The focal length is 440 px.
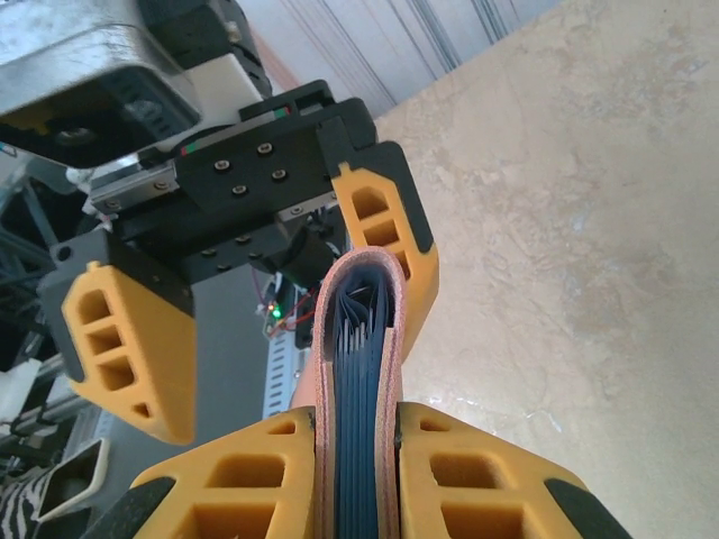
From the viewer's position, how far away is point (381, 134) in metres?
0.642

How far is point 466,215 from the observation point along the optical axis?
0.466 metres

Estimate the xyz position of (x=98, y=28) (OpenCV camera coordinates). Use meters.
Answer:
(-0.054, -0.050, 0.091)

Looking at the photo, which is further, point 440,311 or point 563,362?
point 440,311

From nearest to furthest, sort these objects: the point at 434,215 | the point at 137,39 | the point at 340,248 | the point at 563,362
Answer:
the point at 137,39, the point at 563,362, the point at 434,215, the point at 340,248

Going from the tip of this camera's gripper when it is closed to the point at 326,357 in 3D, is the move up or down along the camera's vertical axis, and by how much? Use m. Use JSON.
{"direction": "up", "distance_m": 0.018}

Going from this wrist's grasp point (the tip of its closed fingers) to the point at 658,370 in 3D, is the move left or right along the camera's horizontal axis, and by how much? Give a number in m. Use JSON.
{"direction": "right", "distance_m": 0.203}

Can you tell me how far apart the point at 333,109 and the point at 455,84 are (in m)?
0.505

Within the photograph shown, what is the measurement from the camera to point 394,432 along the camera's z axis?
77 millimetres

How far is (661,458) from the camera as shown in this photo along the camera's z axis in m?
0.271

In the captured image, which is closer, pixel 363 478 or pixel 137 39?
pixel 363 478

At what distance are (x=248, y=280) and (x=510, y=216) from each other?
15.25 inches

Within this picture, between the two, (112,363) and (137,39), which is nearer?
(137,39)

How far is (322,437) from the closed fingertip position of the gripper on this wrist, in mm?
20

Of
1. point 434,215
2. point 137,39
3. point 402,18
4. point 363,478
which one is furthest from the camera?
point 402,18

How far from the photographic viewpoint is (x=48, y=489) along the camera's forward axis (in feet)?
2.247

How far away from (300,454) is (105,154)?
3.80 inches

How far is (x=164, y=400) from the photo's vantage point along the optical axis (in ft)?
0.468

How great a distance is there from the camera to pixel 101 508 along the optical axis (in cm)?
57.9

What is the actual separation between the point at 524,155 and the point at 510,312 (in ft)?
0.593

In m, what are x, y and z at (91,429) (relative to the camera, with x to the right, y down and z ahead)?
(-0.435, 0.267, 0.720)

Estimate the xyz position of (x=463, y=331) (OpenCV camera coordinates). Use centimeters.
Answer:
(9.6, 5.9, 39.9)

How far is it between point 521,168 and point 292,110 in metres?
0.358

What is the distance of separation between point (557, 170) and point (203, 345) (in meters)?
0.510

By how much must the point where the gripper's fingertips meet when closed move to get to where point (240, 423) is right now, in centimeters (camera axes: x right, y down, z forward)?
(-13.4, 14.7, 41.5)

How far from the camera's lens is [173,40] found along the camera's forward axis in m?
0.105

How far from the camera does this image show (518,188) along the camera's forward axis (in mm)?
443
